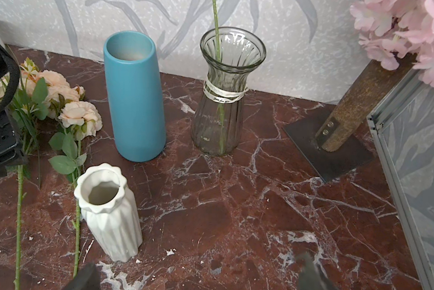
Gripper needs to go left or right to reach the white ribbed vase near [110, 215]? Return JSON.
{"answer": "left"}
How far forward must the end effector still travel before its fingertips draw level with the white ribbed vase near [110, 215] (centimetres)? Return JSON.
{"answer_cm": 14.4}
